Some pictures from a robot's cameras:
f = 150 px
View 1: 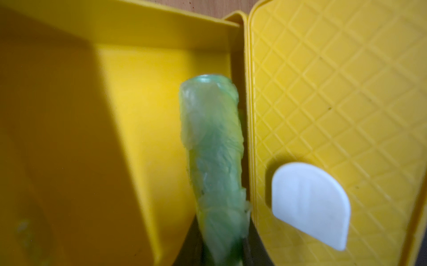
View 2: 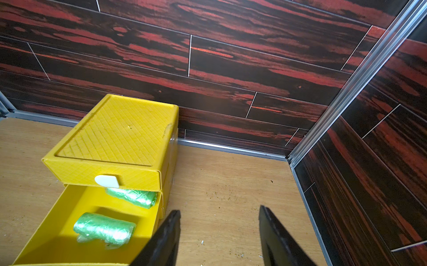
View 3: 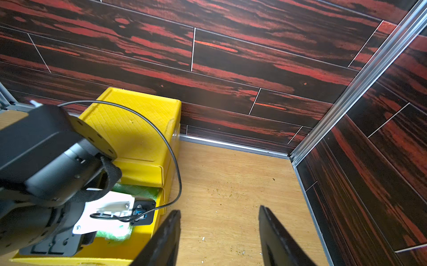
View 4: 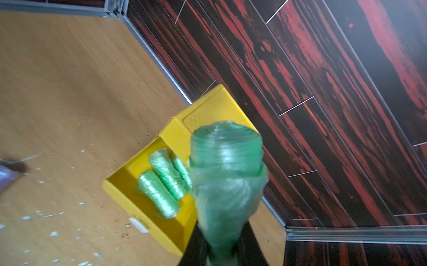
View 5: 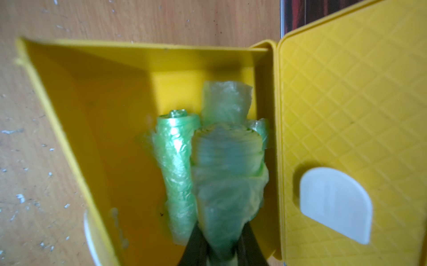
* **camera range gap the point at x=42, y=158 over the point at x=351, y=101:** 0.066 m
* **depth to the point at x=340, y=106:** 0.081 m
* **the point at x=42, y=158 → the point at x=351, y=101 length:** 0.248 m
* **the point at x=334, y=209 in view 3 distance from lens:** 0.481 m
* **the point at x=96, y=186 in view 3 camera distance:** 0.198 m
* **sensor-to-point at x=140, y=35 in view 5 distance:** 0.183 m
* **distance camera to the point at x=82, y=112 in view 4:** 0.374 m
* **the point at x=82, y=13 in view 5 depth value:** 0.150 m
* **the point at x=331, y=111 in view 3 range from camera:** 0.531 m
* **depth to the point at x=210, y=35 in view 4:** 0.490 m
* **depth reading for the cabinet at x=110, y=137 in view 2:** 0.301 m
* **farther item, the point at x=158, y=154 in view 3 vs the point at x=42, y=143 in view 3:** The point at x=158, y=154 in view 3
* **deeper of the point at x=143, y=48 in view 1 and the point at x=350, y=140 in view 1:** The point at x=143, y=48 in view 1
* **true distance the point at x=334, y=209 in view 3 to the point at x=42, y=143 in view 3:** 0.675 m
